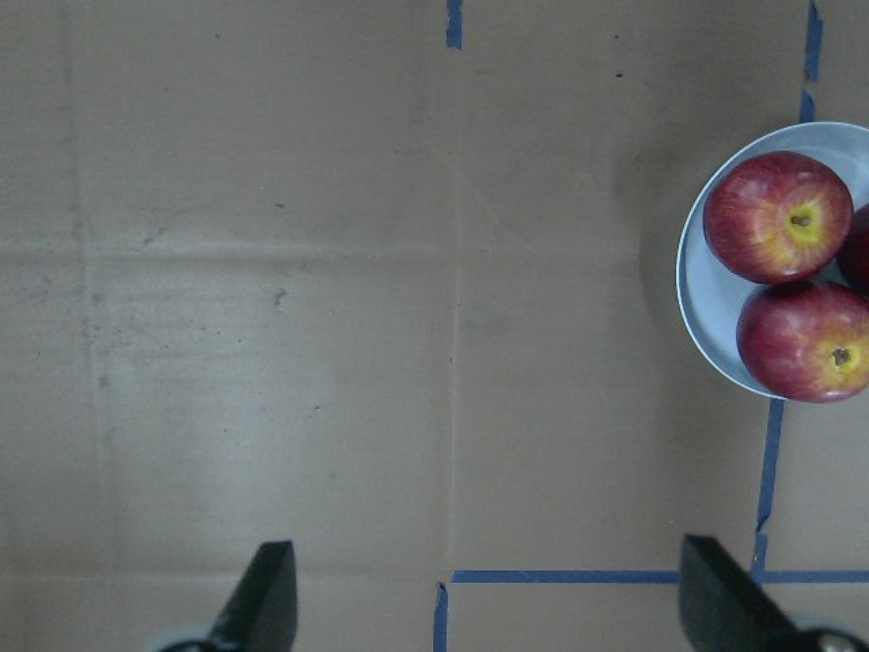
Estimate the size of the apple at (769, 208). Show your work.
Physical size: about 7.6 cm
Endpoints: (731, 170), (825, 264)
Size in the image = sqrt((825 - 731)^2 + (264 - 170)^2) = 133 px
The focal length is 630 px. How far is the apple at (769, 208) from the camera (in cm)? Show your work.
Depth = focal length * physical size / size in the image = 630 * 7.6 / 133 = 36.0 cm
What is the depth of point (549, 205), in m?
0.422
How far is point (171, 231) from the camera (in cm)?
42.0
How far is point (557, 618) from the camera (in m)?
0.477
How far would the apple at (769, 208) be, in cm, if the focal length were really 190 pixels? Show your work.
Depth = focal length * physical size / size in the image = 190 * 7.6 / 133 = 10.9 cm
